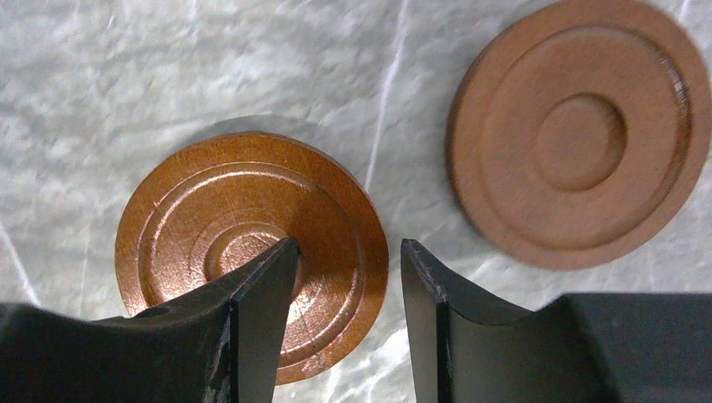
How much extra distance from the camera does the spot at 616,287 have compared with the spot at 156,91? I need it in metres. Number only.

0.04

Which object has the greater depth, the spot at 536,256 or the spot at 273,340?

spot at 536,256

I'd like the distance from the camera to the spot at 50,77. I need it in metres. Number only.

0.14

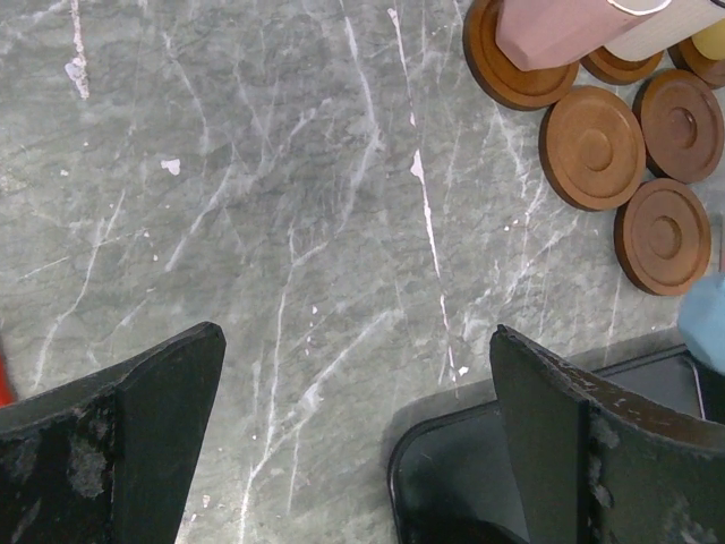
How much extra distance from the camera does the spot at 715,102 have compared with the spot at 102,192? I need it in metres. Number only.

0.16

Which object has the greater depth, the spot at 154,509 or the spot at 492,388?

spot at 492,388

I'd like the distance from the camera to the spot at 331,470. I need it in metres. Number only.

0.35

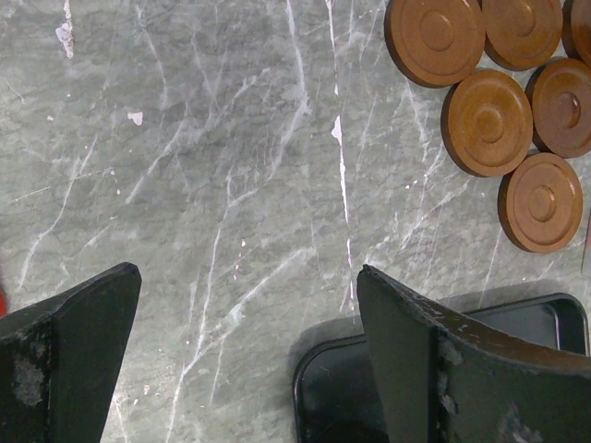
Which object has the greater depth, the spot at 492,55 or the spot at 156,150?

spot at 492,55

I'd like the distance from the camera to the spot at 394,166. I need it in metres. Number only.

0.40

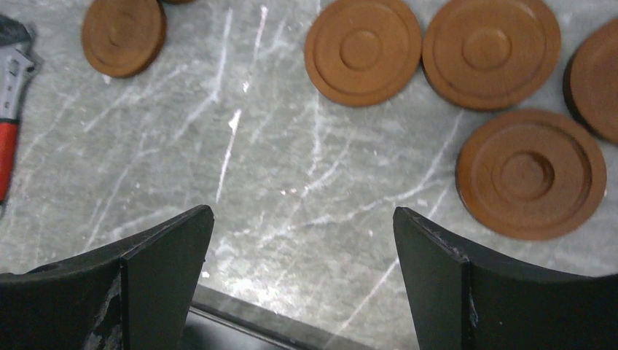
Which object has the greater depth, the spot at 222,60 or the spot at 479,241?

spot at 222,60

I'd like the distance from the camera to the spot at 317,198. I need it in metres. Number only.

0.31

